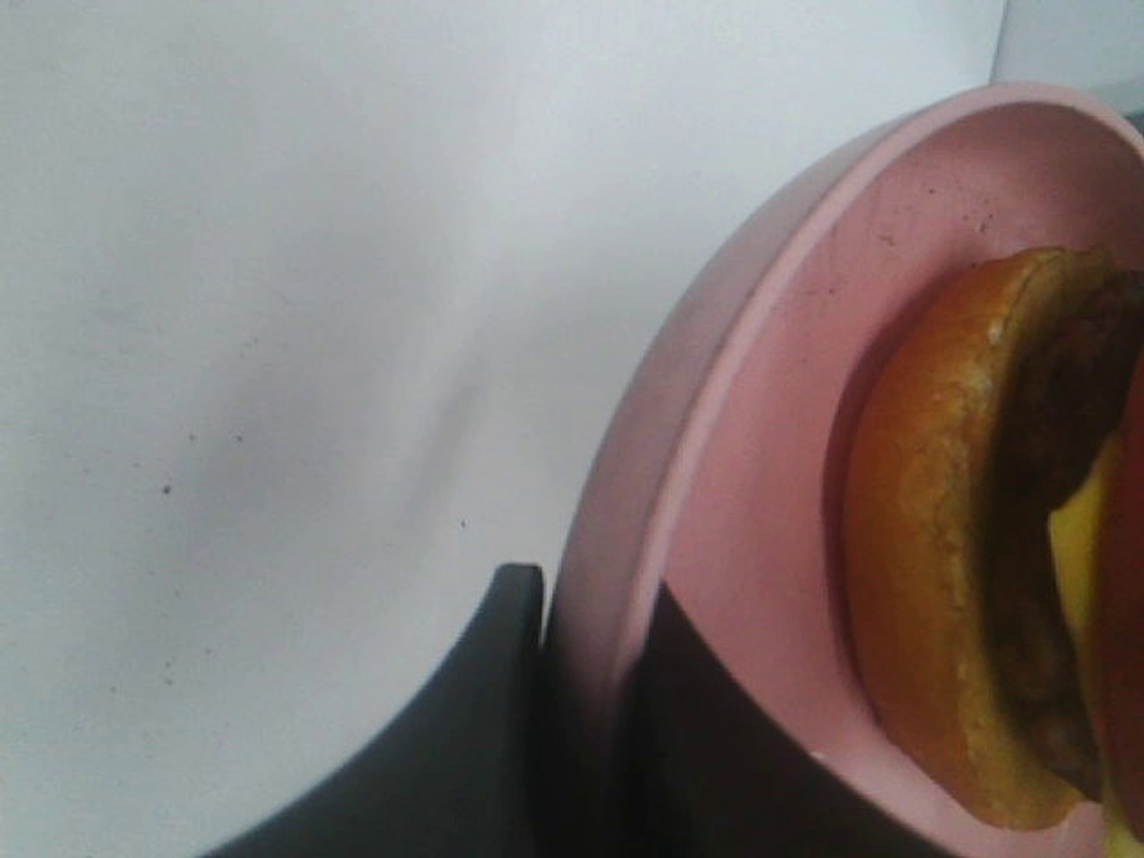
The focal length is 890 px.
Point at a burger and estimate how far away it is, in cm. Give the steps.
Position in the image: (946, 537)
Edges: (960, 804), (1007, 259)
Size in the image = √((1007 - 960)² + (804 - 259)²) = 547 px
Real size ≈ 8.9 cm
Distance = focal length · real size / size in the image = 890 · 8.9 / 547 = 14.5 cm
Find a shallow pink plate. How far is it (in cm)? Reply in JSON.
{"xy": [751, 412], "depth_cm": 13.6}
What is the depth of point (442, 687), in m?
0.083
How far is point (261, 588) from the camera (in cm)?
21.9
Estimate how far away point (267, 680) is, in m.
0.220
